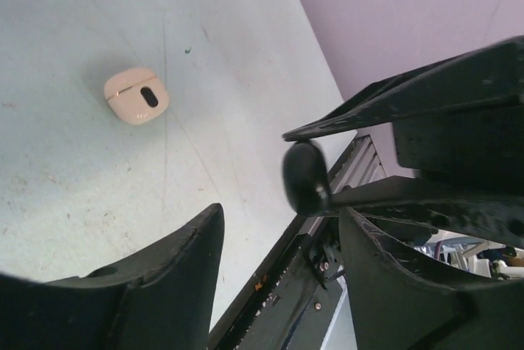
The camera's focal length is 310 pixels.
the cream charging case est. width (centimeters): 5.0
